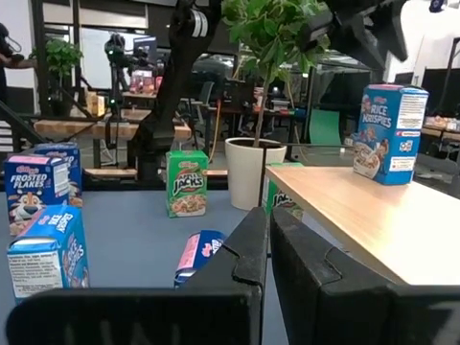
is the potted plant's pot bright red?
no, the pot is white.

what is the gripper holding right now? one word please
nothing

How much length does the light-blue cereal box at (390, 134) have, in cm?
12.0 cm

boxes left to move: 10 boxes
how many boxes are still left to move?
10 boxes

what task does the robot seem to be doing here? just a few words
picking and placing cereal boxes

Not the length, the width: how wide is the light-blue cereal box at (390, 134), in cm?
8.3 cm

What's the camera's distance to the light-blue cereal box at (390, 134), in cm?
37.8 cm

